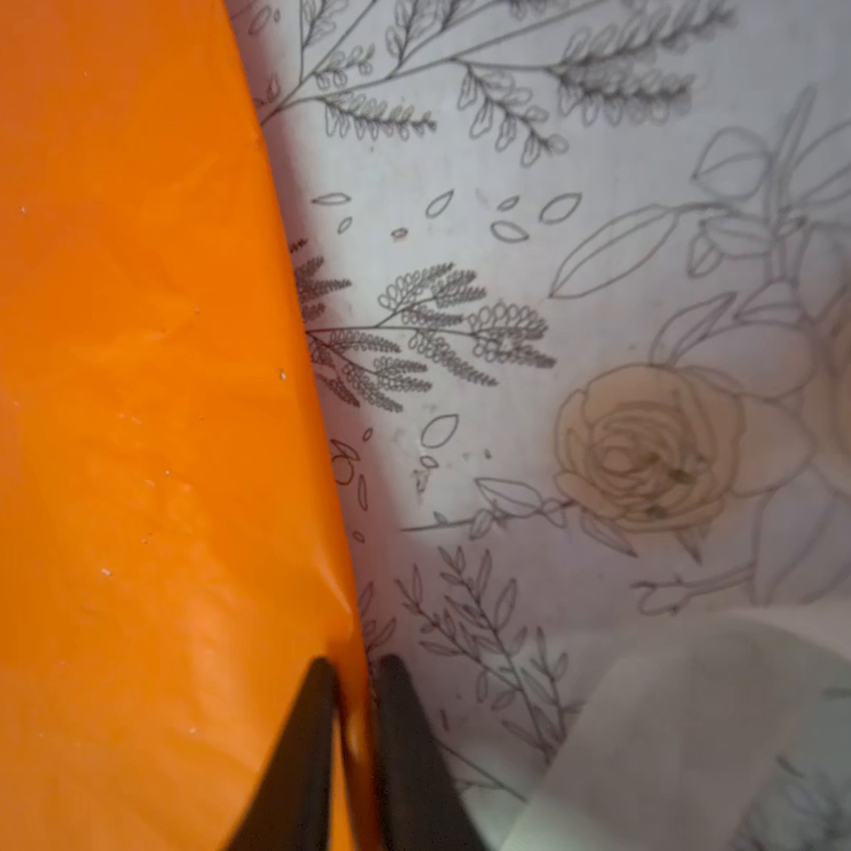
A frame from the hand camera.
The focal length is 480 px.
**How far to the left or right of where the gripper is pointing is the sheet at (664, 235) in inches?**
1.9 inches right.

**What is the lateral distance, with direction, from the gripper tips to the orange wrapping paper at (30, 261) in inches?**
3.5 inches left.

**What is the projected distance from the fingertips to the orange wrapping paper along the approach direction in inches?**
3.1 inches.

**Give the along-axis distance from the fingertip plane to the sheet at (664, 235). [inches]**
0.6 inches.

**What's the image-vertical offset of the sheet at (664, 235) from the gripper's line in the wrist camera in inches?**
3.0 inches up.

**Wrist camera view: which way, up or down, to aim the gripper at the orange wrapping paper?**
Up.

